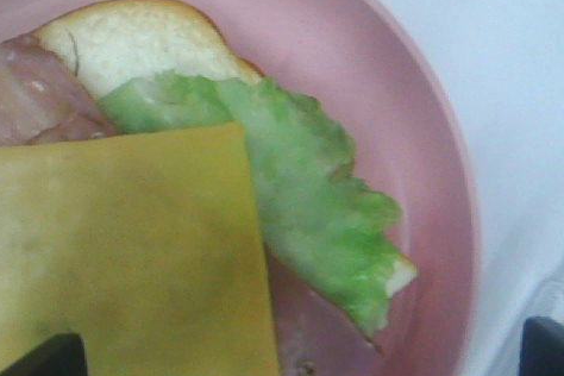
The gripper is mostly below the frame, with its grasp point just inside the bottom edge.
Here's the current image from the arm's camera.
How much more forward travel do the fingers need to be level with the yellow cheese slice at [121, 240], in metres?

0.035 m ahead.

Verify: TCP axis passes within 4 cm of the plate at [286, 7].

No

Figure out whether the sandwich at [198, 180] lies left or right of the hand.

Looks like left.

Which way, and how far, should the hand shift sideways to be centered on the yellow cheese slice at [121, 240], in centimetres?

That's 4.3 cm left.

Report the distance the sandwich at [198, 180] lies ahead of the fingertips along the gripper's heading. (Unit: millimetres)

That'd be 50 mm.

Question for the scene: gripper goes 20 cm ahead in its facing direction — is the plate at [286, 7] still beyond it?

No

